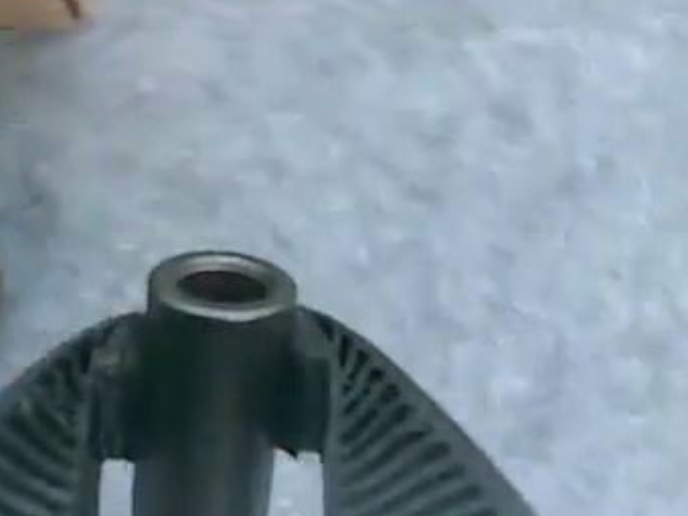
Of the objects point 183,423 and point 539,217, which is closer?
point 183,423

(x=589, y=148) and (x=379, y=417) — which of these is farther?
(x=589, y=148)

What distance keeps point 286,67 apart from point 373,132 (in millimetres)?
25

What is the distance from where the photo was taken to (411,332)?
0.202m

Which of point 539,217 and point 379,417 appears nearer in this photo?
point 379,417

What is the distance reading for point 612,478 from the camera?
200 mm

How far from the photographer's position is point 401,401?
0.108 m

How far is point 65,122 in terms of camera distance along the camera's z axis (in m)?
0.204

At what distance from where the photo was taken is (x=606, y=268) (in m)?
0.207

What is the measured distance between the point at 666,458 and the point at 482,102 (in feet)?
0.285

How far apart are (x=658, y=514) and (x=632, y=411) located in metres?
0.021

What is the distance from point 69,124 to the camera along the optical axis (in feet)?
0.669

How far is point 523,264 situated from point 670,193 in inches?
1.53

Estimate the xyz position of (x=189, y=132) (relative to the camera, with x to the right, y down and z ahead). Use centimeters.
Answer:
(-3.5, -2.9, 20.6)

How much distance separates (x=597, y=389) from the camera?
0.203 m

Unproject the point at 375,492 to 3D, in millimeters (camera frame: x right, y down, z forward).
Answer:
(3, 23, 94)

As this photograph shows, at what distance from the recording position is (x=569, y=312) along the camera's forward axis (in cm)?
20.5

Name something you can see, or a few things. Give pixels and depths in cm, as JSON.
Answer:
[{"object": "black sleeve", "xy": [211, 385], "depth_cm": 11.3}]
